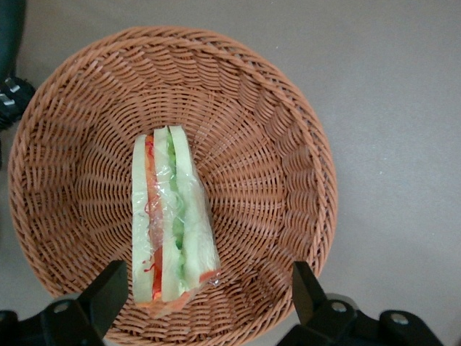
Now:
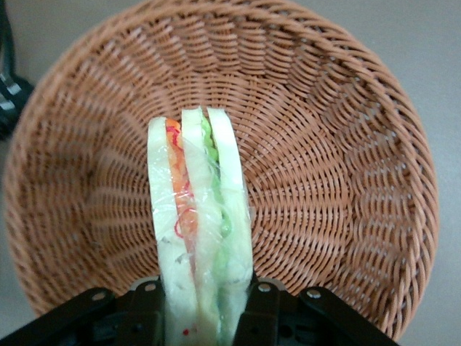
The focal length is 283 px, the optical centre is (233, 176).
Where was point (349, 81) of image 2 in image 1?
[279, 105]
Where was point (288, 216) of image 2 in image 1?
[233, 205]
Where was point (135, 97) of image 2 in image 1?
[116, 101]
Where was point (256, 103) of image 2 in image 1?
[212, 113]
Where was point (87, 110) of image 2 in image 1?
[76, 112]
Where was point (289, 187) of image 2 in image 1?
[234, 183]
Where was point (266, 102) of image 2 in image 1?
[221, 113]
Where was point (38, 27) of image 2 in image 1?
[35, 34]
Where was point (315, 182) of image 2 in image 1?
[256, 179]
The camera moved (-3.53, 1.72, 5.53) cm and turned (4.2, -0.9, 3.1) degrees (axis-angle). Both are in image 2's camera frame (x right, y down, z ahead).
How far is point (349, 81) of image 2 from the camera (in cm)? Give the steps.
Match in image 1: (279, 105)
Lens distortion: small
Without the rotation = (279, 105) rotated by (-4.2, 0.9, -3.1) degrees = (280, 124)
Disparity in x = 280 − 349 = -69 px
Pixels from centre = 280 − 233 = 47 px
Depth = (focal length × move right − pixels from centre × move ahead) ÷ disparity = (283 × (-3.53) − 47 × 5.53) ÷ (-69) = (-998.99 − 259.91) ÷ (-69) = -1258.9 ÷ (-69) = 18.2 cm
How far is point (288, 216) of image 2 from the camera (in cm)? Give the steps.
Match in image 1: (233, 205)
Lens distortion: small
Without the rotation = (233, 205) rotated by (-4.2, 0.9, -3.1) degrees = (240, 226)
Disparity in x = 240 − 288 = -48 px
Pixels from centre = 240 − 233 = 7 px
Depth = (focal length × move right − pixels from centre × move ahead) ÷ disparity = (283 × (-3.53) − 7 × 5.53) ÷ (-48) = (-998.99 − 38.71) ÷ (-48) = -1037.7 ÷ (-48) = 21.6 cm
